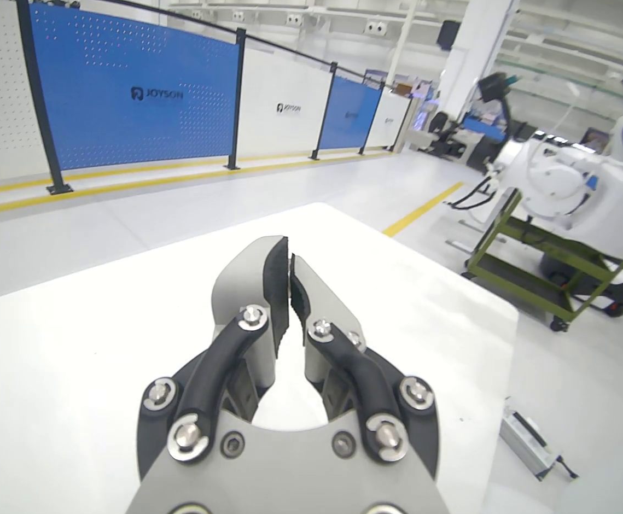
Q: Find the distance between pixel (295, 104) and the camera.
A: Close to 291.5 cm.
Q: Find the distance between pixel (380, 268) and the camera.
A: Close to 60.2 cm.
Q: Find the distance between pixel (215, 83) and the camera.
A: Close to 209.1 cm.
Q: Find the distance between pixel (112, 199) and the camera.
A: Close to 161.9 cm.
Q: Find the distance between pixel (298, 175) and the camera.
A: Close to 281.7 cm.
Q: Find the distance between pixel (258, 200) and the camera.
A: Close to 213.1 cm.
